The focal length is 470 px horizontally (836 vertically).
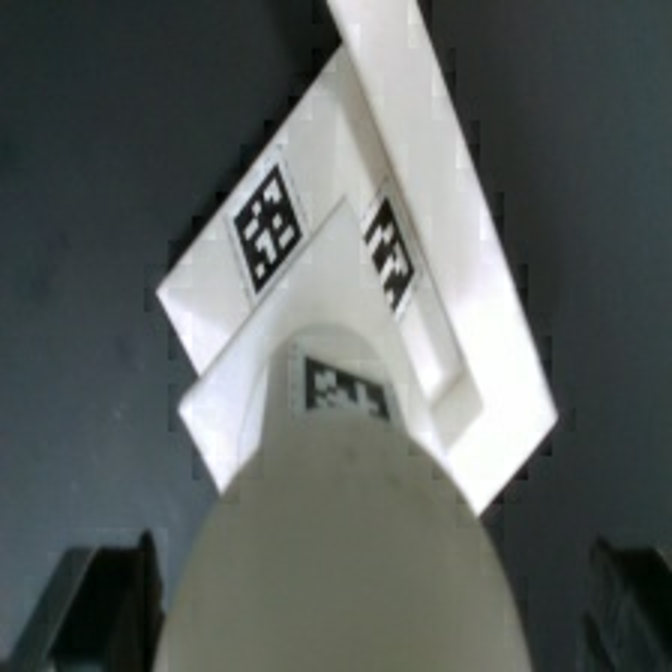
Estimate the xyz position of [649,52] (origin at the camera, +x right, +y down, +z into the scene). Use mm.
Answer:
(120, -61, 184)

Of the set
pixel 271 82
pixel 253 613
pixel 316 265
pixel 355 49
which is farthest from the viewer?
pixel 271 82

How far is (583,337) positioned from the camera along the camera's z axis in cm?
20.3

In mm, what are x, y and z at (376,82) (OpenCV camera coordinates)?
(11, -44, 149)

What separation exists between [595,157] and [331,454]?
163 mm

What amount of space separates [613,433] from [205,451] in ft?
0.58

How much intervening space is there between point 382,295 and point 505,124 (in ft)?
0.29

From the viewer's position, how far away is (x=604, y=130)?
7.41 inches

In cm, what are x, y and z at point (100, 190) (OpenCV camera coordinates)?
(-9.0, -3.0, 17.8)

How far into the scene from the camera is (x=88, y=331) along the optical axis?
0.614ft

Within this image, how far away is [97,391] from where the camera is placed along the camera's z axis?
0.19 m

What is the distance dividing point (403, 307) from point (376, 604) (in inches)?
4.79

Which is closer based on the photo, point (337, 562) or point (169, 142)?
point (337, 562)

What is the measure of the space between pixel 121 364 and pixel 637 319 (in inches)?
8.47

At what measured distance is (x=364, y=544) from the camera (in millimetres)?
66

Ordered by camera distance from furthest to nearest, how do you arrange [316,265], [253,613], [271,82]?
1. [271,82]
2. [316,265]
3. [253,613]

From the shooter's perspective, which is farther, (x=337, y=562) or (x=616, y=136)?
(x=616, y=136)

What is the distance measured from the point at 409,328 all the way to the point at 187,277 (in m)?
0.08

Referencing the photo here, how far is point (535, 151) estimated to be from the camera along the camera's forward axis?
0.19 meters

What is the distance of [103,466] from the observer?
19.8 cm

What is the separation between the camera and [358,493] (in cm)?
7.0

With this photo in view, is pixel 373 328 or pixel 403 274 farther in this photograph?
pixel 403 274

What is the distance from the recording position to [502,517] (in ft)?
0.71
